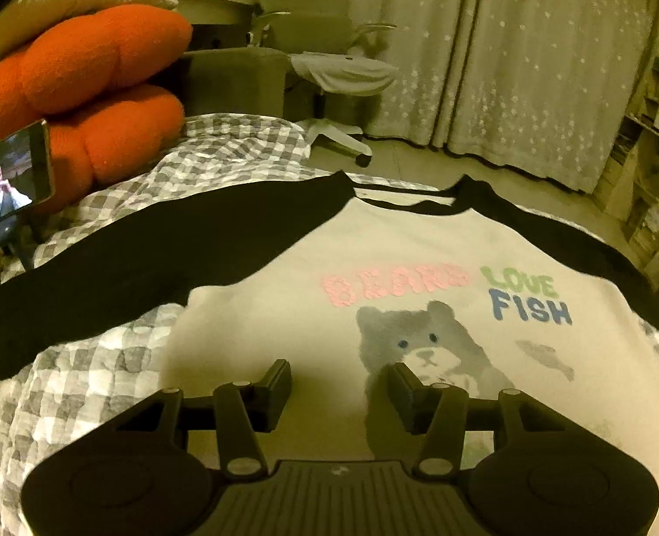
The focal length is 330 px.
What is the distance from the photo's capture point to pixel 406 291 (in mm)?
222

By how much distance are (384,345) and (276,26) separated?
1.48 m

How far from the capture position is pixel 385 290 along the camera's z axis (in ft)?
0.72

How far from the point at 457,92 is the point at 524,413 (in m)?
1.88

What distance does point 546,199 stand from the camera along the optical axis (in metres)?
1.55

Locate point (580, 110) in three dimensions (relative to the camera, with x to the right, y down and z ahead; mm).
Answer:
(1510, -1006, 1392)

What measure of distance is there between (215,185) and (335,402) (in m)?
0.27

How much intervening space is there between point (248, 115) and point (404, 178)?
1.02m

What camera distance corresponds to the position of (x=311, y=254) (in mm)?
239

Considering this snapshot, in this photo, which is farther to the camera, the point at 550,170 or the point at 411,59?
the point at 550,170

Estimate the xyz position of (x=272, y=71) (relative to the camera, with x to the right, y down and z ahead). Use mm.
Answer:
(-107, -369, 528)

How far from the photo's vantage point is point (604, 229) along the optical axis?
4.777 feet

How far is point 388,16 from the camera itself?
1.33 meters

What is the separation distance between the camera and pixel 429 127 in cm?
168.5

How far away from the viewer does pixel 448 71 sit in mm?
1474

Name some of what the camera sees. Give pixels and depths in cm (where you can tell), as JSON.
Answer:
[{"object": "office chair", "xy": [336, 81], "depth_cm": 109.8}, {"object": "grey-and-white checked quilt", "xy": [90, 397], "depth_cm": 13.5}, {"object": "orange cushion", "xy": [95, 94], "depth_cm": 29.0}, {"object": "cream shirt", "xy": [327, 331], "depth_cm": 18.9}, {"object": "stand", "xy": [14, 241]}]

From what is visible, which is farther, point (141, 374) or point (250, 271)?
point (250, 271)

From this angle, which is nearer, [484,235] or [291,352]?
[291,352]
